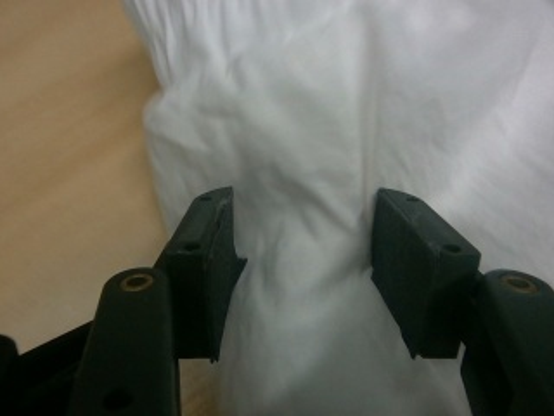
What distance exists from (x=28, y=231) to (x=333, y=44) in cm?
12.5

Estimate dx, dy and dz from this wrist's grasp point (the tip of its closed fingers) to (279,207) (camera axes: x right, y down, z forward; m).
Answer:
(-0.007, -0.008, 0.002)

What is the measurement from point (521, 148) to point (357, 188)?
0.198ft

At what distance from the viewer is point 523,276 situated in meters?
0.072

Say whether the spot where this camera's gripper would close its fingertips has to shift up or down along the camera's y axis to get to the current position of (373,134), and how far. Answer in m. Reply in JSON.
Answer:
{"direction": "up", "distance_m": 0.032}

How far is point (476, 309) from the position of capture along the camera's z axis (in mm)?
71

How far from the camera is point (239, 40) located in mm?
145

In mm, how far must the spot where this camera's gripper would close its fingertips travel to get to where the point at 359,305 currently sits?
27

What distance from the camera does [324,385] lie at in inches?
3.56

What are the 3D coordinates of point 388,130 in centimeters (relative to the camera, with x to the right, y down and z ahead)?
(3.8, -2.6, 13.0)

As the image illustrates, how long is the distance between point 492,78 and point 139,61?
0.434 ft

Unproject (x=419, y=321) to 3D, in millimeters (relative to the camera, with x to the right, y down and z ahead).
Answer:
(30, 24, 79)

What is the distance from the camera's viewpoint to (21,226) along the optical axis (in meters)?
0.120

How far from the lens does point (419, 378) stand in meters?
0.090

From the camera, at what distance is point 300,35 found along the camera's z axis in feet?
0.474

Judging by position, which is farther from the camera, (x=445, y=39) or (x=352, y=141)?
(x=445, y=39)

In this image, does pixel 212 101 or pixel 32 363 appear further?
pixel 212 101

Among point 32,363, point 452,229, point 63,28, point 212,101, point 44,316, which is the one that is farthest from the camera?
point 63,28

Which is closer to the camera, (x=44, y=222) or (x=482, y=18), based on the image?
(x=44, y=222)

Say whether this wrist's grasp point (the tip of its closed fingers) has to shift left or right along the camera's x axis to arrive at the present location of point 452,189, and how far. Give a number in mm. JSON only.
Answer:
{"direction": "right", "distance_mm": 50}

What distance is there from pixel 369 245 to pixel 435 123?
54 mm

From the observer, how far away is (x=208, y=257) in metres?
0.076

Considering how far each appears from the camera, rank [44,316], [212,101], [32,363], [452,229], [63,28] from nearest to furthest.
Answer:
[32,363]
[452,229]
[44,316]
[212,101]
[63,28]

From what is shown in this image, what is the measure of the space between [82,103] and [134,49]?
0.030 m

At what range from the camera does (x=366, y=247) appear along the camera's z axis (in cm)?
10.8

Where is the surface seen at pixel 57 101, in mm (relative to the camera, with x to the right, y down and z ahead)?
(-82, -40, 139)

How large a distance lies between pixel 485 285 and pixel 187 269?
0.057 meters
